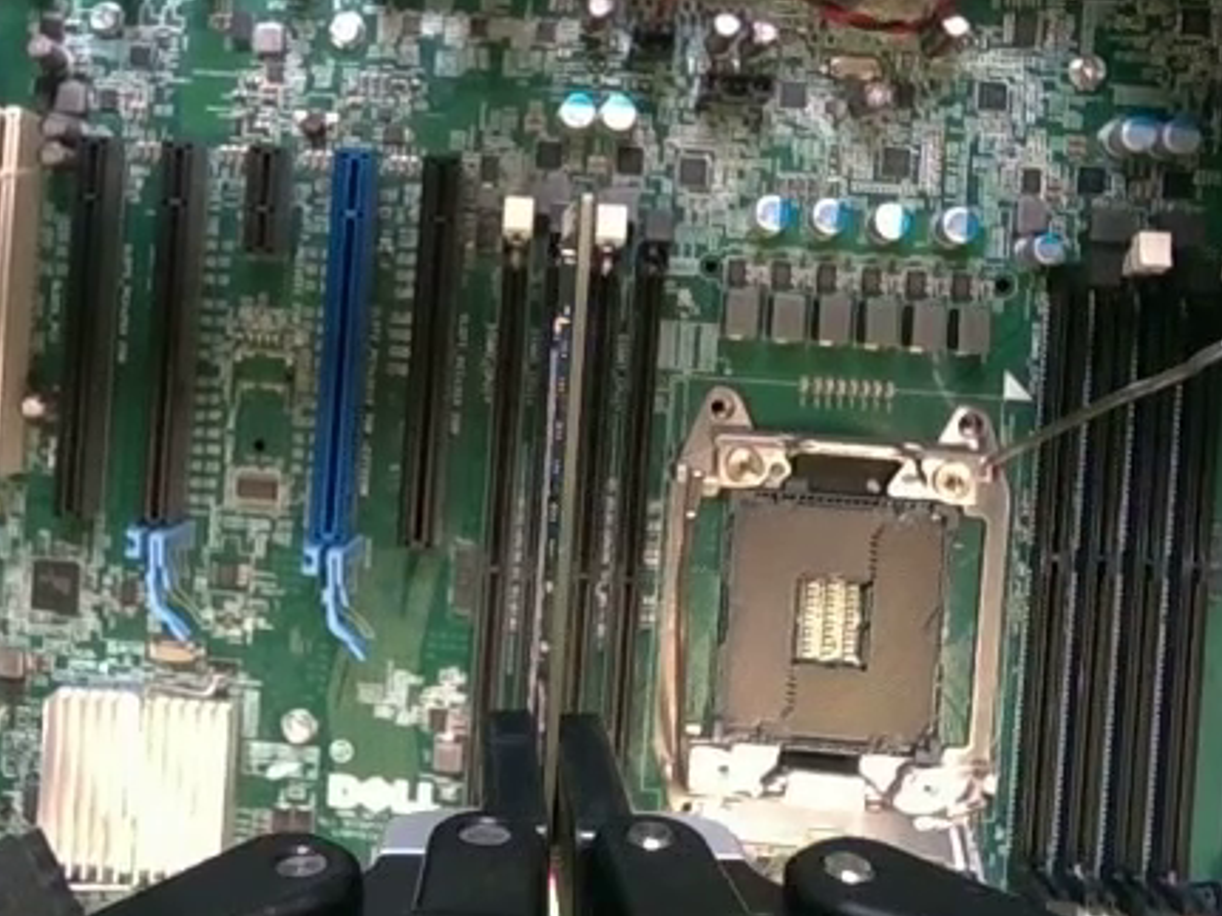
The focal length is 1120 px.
Looking through the camera, the bare CPU socket @ column 832, row 611 is about 25.6 centimetres away.
The span of the bare CPU socket @ column 832, row 611 from edge to edge is 4.9 centimetres.
